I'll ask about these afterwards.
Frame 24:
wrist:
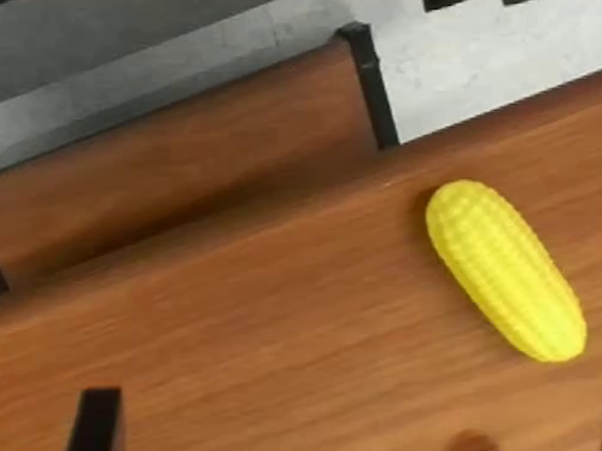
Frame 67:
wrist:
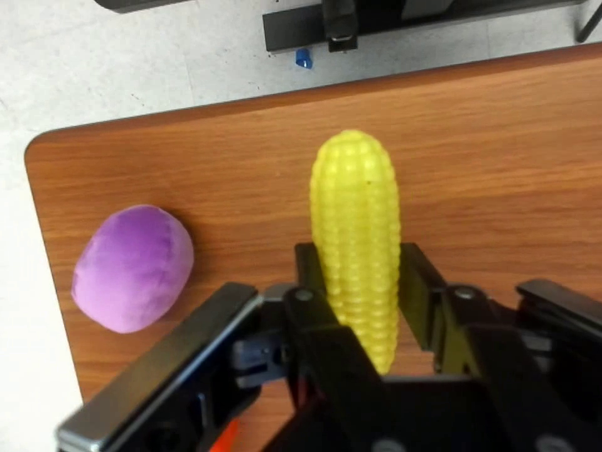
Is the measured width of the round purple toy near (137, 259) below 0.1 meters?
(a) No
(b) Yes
(b)
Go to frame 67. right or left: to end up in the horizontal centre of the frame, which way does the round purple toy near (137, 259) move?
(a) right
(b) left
(a)
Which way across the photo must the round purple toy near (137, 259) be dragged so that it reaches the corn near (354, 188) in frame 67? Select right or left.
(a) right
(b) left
(a)
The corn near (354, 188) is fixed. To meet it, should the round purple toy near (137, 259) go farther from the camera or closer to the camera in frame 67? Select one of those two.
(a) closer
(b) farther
(a)
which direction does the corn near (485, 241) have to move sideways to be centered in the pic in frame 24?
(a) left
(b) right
(a)
